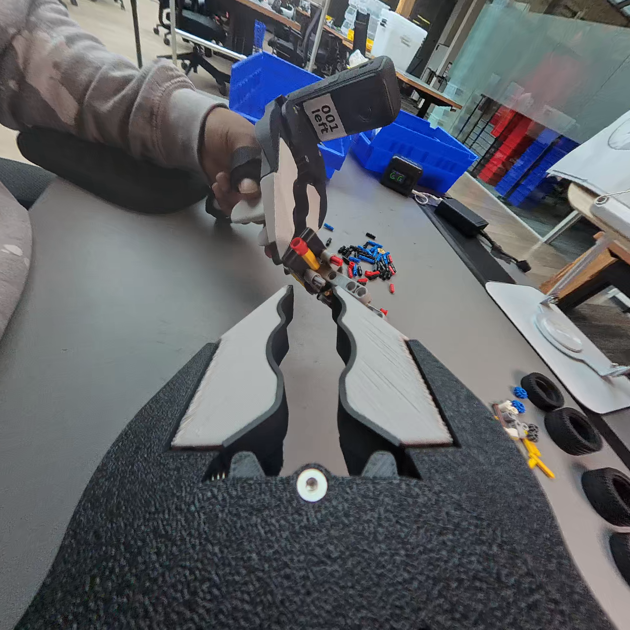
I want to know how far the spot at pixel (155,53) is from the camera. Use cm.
approx. 281.0 cm
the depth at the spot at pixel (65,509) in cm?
approx. 13.1 cm
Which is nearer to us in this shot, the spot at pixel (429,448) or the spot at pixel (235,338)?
the spot at pixel (429,448)
